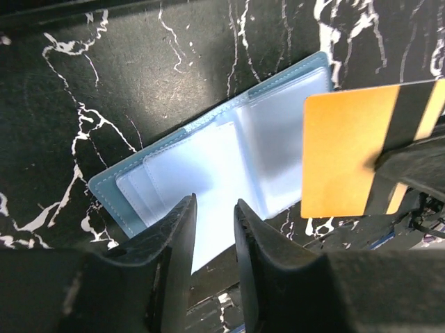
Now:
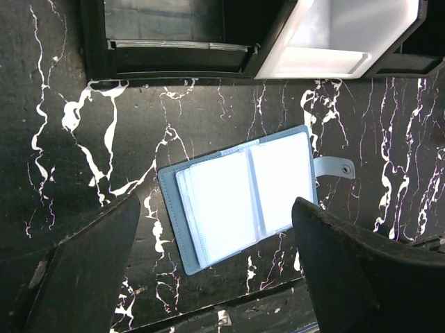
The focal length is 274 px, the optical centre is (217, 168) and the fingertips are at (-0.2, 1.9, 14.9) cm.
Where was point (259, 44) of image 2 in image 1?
out of view
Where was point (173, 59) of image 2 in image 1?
out of view
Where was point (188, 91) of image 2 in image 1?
[98, 32]
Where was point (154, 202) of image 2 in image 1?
[97, 221]
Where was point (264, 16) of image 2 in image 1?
out of view
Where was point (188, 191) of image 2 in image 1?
[146, 201]
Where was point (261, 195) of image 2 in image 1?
[260, 173]
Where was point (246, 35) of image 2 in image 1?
out of view
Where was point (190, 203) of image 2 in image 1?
[154, 215]
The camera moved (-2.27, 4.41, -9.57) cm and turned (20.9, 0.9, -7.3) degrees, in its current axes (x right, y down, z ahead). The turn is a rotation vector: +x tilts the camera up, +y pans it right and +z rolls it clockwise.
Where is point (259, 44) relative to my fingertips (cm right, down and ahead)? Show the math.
In image 1: out of view, so can't triangulate
Depth by eye ≈ 18.8 cm
Right of the camera = (x - centre x) · depth / focal length = (259 - 217) · 18.8 / 274 = 2.9 cm
Down from the camera = (y - centre y) · depth / focal length = (44 - 168) · 18.8 / 274 = -8.5 cm
From the fingertips = (right, down, depth) - fingertips = (2.9, -8.5, 18.8) - (-0.2, 1.9, 14.9) = (3.1, -10.4, 3.9) cm
Would closing now pinch that exact spot? no
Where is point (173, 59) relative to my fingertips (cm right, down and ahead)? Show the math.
In image 1: out of view, so can't triangulate
Depth by eye ≈ 17.6 cm
Right of the camera = (x - centre x) · depth / focal length = (173 - 217) · 17.6 / 274 = -2.8 cm
Down from the camera = (y - centre y) · depth / focal length = (59 - 168) · 17.6 / 274 = -7.0 cm
From the fingertips = (right, down, depth) - fingertips = (-2.8, -7.0, 17.6) - (-0.2, 1.9, 14.9) = (-2.6, -8.9, 2.7) cm
Would closing now pinch that exact spot? no
